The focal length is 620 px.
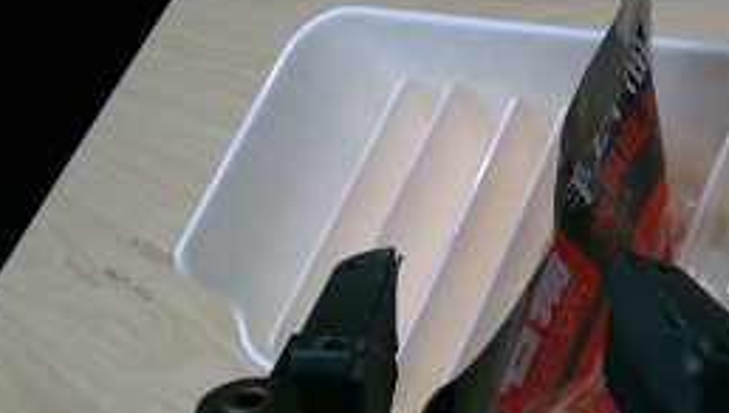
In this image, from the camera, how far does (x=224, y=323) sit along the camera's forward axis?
346mm

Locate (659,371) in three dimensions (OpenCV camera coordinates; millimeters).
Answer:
(38, 21, 74)

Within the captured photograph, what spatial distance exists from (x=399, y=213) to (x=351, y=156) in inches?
2.09

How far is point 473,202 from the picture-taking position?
0.755ft

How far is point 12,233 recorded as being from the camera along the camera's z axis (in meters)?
0.558

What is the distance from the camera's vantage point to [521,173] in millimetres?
243

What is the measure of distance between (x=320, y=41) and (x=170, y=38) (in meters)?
0.273

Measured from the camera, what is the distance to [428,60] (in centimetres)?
24.8

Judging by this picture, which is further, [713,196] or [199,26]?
[199,26]

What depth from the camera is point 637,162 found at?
0.150 m

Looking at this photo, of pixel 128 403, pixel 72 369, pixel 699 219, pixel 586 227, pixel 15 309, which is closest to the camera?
pixel 586 227

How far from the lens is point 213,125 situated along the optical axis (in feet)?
1.392

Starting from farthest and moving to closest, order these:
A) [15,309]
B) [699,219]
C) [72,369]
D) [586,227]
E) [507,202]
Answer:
[15,309] → [72,369] → [507,202] → [699,219] → [586,227]

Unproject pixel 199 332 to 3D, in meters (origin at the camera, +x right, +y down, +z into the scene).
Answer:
(-0.091, 0.071, 0.353)

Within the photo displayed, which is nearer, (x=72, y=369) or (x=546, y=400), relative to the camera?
(x=546, y=400)

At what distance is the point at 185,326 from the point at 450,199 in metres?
0.186

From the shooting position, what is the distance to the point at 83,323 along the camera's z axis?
0.409 m

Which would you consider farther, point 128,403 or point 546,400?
point 128,403

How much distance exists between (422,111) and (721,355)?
0.687 feet

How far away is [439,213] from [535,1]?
146mm

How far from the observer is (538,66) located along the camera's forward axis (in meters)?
0.214

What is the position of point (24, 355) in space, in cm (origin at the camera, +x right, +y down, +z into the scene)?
(-22.2, 9.9, 42.7)

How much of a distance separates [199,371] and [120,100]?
0.247m
